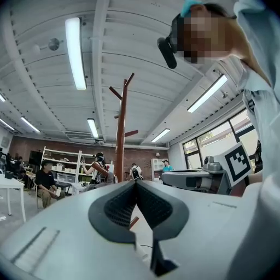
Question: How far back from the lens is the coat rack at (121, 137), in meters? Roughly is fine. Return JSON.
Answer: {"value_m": 0.31}

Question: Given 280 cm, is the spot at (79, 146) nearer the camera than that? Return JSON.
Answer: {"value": false}

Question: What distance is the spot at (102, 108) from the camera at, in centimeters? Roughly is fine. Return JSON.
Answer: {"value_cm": 204}

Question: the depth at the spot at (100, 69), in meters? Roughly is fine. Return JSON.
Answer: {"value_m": 1.14}

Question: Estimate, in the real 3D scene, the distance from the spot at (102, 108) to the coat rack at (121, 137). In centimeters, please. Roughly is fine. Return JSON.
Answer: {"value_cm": 216}

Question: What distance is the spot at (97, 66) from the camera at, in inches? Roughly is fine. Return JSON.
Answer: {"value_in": 39}

